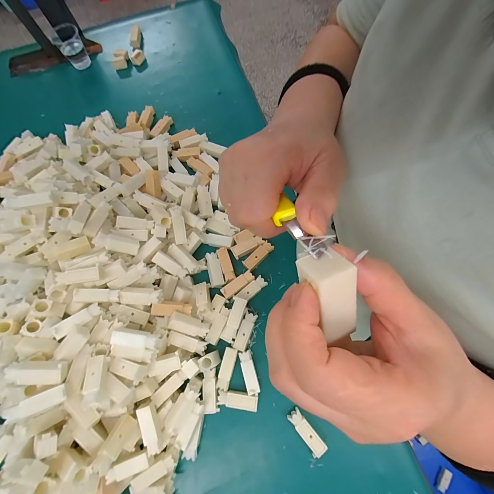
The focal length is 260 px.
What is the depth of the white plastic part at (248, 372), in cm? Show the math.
Endpoints: (243, 352), (255, 395)
Actual size ≈ 7.1 cm
Apparent size = √((255 − 243)² + (395 − 352)²) = 45 px
Distance from the camera = focal length × actual size / apparent size = 260 × 7.1 / 45 = 41.0 cm
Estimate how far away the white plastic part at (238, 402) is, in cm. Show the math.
Endpoints: (217, 396), (257, 403)
Actual size ≈ 6.2 cm
Apparent size = √((257 − 217)² + (403 − 396)²) = 41 px
Distance from the camera = focal length × actual size / apparent size = 260 × 6.2 / 41 = 39.3 cm
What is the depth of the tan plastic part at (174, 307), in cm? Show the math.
Endpoints: (151, 308), (192, 308)
Actual size ≈ 6.7 cm
Apparent size = 192 − 151 = 41 px
Distance from the camera = focal length × actual size / apparent size = 260 × 6.7 / 41 = 42.5 cm
